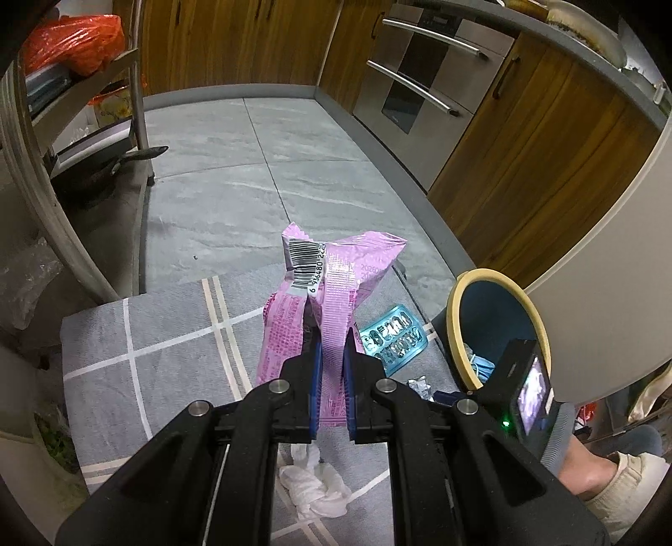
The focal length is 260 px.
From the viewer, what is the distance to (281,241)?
662mm

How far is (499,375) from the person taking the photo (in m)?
0.153

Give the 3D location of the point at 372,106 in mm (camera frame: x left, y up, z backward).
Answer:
(-163, 706, -900)

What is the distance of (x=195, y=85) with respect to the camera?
95.6 cm

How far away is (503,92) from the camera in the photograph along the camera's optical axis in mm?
415

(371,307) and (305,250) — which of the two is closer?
(305,250)

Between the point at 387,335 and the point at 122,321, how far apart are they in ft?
1.105

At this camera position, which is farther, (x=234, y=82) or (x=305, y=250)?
(x=234, y=82)

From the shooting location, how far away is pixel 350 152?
1.021 meters

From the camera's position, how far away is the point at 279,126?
102.8cm

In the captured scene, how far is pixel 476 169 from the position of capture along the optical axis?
1.911 feet

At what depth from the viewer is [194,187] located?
27.28 inches

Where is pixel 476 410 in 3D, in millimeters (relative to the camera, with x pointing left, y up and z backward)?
(-43, -41, -61)

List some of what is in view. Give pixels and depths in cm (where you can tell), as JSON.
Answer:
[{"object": "oven", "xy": [420, 80], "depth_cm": 63.9}, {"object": "metal rack", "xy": [85, 88]}, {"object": "pink snack wrapper", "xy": [332, 286], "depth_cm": 10.2}, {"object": "orange bag", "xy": [72, 42]}, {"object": "grey checked cloth", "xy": [168, 349], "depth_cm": 24.1}]

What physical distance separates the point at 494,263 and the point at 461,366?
43.8cm

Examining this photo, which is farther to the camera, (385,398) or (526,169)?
(526,169)

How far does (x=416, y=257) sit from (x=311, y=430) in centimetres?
74.5

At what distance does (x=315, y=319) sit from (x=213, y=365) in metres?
0.200
